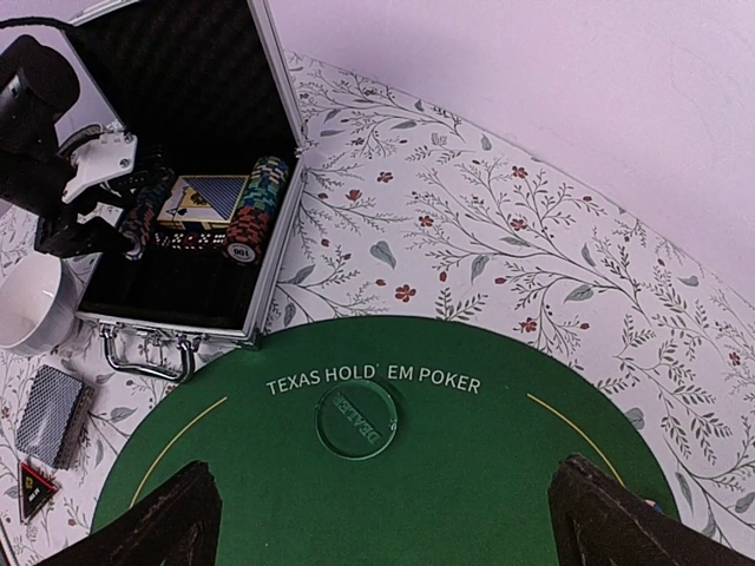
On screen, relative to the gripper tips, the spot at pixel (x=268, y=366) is higher.
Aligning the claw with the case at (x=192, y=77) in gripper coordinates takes 17.7 centimeters left and 12.6 centimeters up.
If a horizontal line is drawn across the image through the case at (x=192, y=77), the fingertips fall below it.
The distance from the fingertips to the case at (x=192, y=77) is 37.8 centimeters.
